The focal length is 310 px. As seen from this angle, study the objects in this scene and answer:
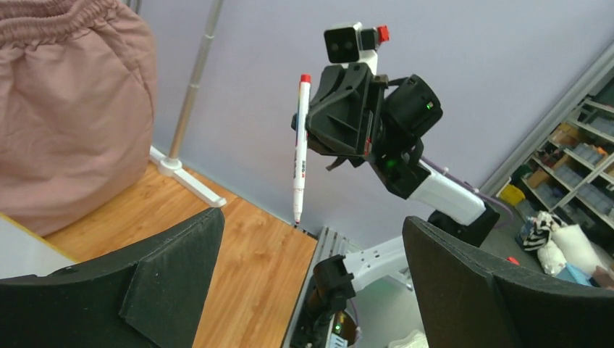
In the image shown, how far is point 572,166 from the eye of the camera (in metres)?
4.543

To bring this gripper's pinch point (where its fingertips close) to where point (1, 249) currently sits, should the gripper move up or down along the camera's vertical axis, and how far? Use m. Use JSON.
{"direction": "down", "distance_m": 0.061}

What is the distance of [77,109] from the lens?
0.439 metres

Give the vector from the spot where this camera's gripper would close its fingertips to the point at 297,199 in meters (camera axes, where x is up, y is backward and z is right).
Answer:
(-0.002, -0.129, -0.013)

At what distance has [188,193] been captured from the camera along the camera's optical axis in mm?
804

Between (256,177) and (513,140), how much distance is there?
26.89 inches

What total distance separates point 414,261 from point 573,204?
5455mm

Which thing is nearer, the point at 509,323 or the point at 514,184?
the point at 509,323

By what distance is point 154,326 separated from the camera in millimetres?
87

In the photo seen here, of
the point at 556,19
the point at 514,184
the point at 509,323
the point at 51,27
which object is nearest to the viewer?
the point at 509,323

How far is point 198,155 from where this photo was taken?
3.130 ft

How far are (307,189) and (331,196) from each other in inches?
2.96

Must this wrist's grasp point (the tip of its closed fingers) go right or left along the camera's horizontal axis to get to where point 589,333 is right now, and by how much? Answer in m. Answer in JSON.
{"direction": "right", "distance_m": 0.047}

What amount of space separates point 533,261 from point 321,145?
444.8 centimetres

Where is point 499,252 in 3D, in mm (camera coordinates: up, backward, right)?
(-843, -3463, 2095)

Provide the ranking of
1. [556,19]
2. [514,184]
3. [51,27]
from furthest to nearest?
[514,184]
[556,19]
[51,27]

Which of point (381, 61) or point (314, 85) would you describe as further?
point (314, 85)

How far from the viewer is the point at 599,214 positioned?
381.6cm

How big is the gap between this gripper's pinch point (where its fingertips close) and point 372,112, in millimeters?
228

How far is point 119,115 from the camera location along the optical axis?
0.495 m

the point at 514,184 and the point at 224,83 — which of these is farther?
the point at 514,184

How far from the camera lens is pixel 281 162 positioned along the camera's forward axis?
0.900 m

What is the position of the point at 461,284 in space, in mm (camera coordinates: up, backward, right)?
(-30, -88, 42)

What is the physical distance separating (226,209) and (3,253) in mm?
498

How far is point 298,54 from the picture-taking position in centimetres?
76.9

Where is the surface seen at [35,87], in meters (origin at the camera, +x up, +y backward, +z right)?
(0.114, -0.394, -0.354)

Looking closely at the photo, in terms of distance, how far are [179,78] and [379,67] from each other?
1.793 ft
